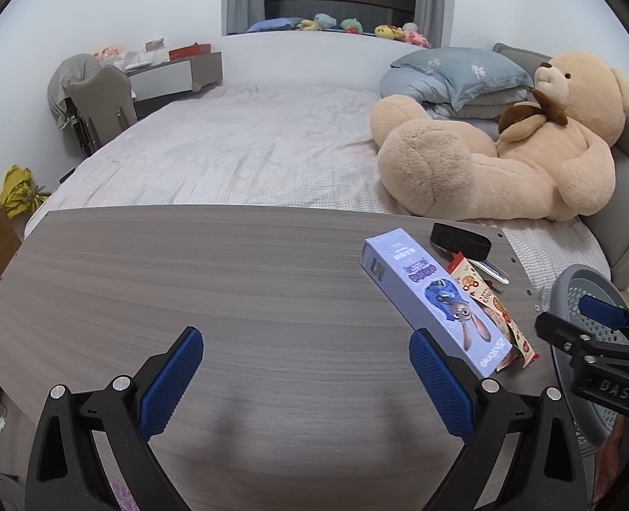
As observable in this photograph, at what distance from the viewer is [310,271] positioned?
236 mm

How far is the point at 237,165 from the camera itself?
0.573m

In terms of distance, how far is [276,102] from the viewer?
1.035 metres

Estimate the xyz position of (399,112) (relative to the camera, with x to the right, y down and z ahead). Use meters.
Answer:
(0.217, -0.359, 0.561)

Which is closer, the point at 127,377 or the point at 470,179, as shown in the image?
the point at 127,377

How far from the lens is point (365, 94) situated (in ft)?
4.258

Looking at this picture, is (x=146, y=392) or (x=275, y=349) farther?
(x=275, y=349)

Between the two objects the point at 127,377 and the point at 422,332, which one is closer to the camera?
the point at 127,377

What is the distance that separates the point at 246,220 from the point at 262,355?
0.159 metres

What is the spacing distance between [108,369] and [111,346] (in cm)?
2.1

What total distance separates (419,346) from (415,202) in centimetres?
35.5

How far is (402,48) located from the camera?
118.2cm

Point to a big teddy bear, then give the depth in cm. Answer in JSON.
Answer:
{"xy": [497, 164], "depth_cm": 44.3}

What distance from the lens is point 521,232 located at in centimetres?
48.2

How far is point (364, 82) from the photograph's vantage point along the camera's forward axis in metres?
1.378

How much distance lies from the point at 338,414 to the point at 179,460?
11.4 cm

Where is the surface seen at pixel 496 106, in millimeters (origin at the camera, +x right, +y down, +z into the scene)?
(796, -647, 785)

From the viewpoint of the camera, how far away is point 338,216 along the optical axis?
0.294 m

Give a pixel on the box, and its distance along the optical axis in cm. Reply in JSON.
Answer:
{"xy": [433, 301], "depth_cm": 17.9}

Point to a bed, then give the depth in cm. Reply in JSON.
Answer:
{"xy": [243, 155], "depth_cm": 61.6}
